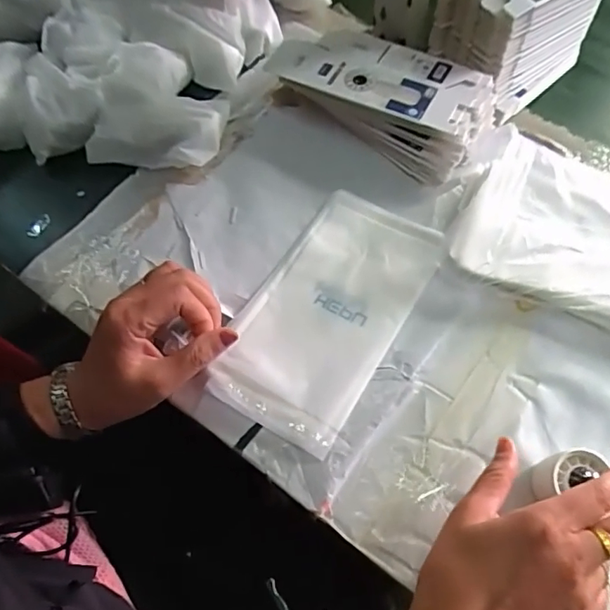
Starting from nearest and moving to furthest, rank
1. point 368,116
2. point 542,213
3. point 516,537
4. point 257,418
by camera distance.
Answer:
point 516,537
point 257,418
point 542,213
point 368,116

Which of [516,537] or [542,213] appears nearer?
[516,537]

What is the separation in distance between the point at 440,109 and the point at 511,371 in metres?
0.242

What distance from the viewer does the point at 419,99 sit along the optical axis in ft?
1.621

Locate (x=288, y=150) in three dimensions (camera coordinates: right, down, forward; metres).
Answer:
(-0.015, -0.149, 0.543)

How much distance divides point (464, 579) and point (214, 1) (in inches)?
22.69

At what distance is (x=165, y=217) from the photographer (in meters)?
0.506

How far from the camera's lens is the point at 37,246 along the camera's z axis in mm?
512

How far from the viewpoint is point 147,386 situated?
0.380m

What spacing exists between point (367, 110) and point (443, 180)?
0.095 m

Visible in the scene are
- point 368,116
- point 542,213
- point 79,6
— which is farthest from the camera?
point 79,6

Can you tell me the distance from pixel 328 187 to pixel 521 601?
383 mm

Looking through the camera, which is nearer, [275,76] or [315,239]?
[315,239]

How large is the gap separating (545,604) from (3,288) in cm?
144.1

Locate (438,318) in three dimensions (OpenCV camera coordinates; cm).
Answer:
(11.3, 1.3, 44.0)

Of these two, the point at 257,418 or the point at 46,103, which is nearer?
the point at 257,418

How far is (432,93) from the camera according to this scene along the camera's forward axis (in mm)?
501

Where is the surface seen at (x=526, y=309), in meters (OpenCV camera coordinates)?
(0.186, 0.005, 0.432)

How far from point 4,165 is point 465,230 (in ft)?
1.488

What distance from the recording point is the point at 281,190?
519 mm

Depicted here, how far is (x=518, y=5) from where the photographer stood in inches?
19.31

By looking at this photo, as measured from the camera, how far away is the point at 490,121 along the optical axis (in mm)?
512

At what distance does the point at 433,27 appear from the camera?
0.562 meters
